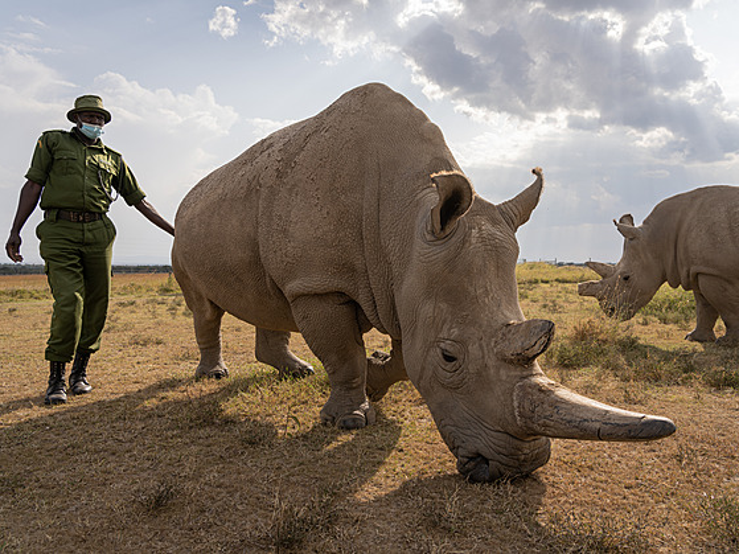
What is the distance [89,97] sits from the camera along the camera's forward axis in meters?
4.75

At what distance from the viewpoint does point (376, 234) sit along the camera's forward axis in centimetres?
335

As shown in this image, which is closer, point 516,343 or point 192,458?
point 516,343

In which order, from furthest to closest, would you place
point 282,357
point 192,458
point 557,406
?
point 282,357 → point 192,458 → point 557,406

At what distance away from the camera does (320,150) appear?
3709mm

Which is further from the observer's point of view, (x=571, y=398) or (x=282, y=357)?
(x=282, y=357)

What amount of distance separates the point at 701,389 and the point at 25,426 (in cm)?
559

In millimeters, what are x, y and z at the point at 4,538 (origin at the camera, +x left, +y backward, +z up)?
(1604, -2261, -1152)

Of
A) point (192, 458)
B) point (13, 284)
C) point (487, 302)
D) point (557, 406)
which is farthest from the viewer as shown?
point (13, 284)

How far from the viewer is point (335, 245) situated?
3.44 meters

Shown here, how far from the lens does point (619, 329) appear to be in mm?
7360

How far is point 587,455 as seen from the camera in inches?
118

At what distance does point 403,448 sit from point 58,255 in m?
3.46

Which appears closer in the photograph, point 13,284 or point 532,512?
point 532,512

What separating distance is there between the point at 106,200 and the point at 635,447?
4.86 metres

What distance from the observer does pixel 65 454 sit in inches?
129

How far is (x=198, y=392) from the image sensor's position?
4868mm

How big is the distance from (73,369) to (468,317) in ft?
13.8

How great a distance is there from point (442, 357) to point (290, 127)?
279 centimetres

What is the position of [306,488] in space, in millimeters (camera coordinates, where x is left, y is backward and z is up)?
(336, -2686, -1124)

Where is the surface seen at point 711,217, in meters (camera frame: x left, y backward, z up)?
(-4.86, -7.00, 0.84)

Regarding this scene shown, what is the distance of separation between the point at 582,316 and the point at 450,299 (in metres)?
7.92

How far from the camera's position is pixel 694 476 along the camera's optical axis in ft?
8.83
